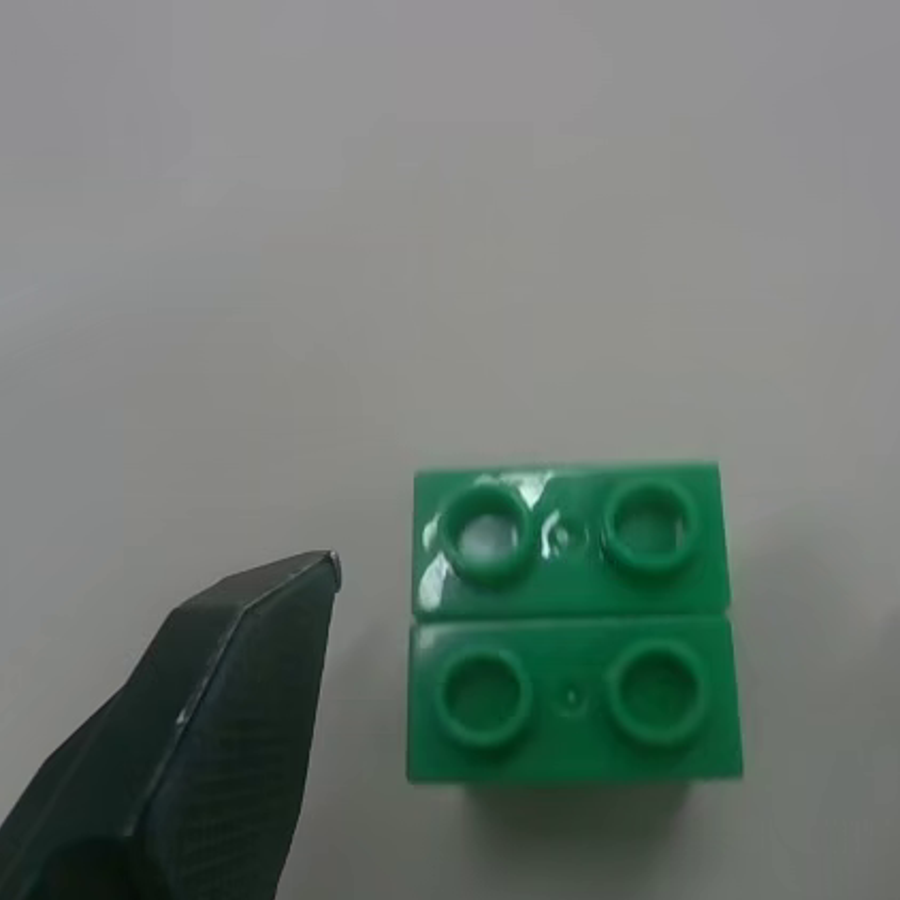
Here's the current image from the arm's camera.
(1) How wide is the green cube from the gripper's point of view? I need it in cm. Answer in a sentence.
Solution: The real width of the green cube is roughly 3 cm.
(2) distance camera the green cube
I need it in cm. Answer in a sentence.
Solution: Along the camera's viewing axis, the green cube is 9 cm out.
